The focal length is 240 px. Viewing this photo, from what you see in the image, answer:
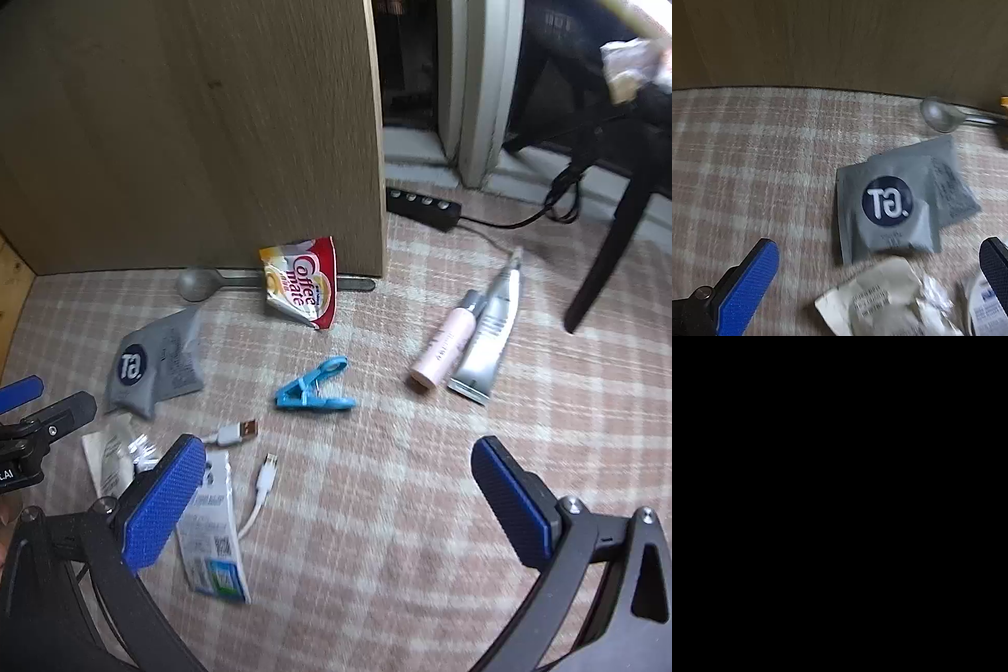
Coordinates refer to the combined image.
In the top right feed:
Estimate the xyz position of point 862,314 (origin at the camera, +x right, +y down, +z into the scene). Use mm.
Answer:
(9, 81, 116)

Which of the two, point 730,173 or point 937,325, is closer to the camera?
point 937,325

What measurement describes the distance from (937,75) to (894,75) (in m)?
0.027

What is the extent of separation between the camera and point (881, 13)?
10.0 centimetres

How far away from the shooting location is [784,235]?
135 millimetres

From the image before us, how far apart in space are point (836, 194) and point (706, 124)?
0.114 meters

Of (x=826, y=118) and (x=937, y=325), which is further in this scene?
(x=826, y=118)

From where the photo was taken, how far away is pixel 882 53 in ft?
0.408

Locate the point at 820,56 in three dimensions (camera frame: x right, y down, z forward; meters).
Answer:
(-0.013, -0.065, 0.132)

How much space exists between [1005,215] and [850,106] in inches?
5.05

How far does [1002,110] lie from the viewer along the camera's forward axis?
0.149 m

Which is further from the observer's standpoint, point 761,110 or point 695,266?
point 761,110

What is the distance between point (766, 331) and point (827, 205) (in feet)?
0.285

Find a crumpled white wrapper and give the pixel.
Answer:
(887, 319)

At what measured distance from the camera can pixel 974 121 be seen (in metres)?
0.154

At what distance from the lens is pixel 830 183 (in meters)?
0.144

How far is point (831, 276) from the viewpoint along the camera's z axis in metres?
0.126

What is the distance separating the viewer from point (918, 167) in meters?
0.139
